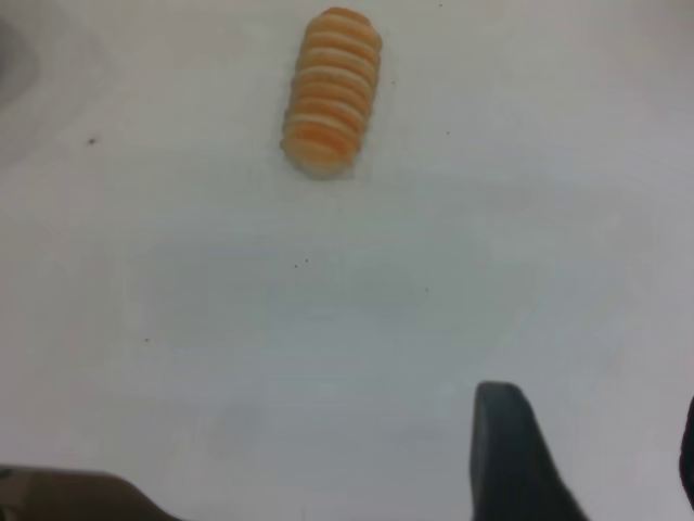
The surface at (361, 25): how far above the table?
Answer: Approx. 0.034 m.
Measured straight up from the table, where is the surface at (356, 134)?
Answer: Approx. 0.029 m.
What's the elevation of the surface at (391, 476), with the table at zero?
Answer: Approx. 0.000 m.
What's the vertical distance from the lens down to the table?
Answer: Approx. 0.423 m.
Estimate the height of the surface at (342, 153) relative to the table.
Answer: Approx. 0.030 m.
